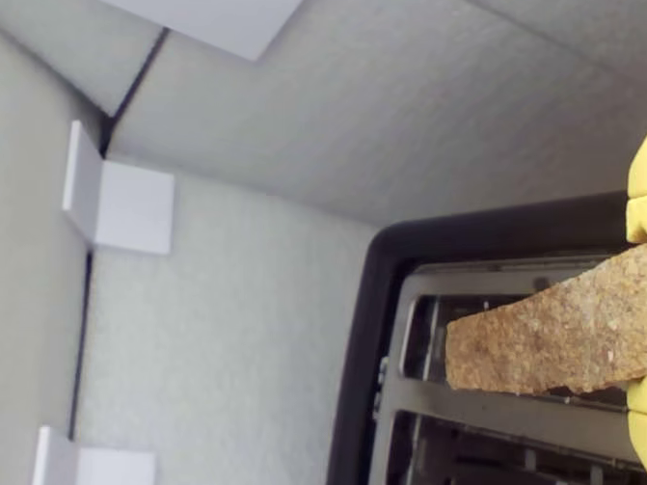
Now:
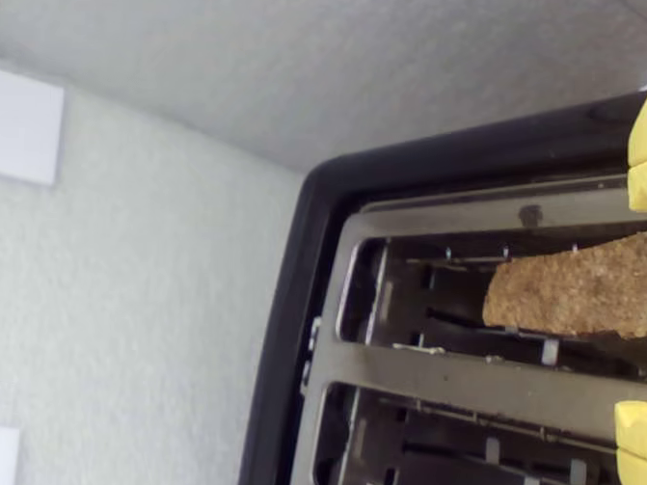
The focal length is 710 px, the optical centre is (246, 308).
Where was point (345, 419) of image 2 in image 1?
[410, 440]
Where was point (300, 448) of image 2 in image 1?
[374, 463]
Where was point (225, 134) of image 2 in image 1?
[301, 198]
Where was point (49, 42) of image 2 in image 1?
[160, 142]
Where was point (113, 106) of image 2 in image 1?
[209, 184]
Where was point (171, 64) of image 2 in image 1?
[256, 150]
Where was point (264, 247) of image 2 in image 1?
[339, 292]
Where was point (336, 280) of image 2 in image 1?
[399, 327]
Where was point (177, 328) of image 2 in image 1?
[270, 365]
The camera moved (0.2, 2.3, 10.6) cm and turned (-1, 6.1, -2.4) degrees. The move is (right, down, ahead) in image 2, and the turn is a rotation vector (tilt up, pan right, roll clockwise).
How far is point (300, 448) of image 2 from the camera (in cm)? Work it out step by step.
Match in image 1: (374, 463)
Lens distortion: small
Corrected for the turn = (374, 463) rotated by (1, -6.1, 2.4) degrees = (291, 452)
Disparity in x = 291 - 300 = -9 px, too small to triangulate
Depth by eye ~ 35.1 cm
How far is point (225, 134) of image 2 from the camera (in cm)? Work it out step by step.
Match in image 1: (301, 198)
Lens distortion: small
Corrected for the turn = (301, 198) rotated by (1, -6.1, 2.4) degrees = (230, 186)
Disparity in y = 186 - 134 = 52 px
Pixels from centre = 186 - 308 = -122 px
Depth = (focal length * move down - pixels from centre * move ahead) / disparity = (710 * 2.3 - (-122) * 10.6) / 52 = (1633 - (-1293.2)) / 52 = 2926.2 / 52 = 56.3 cm
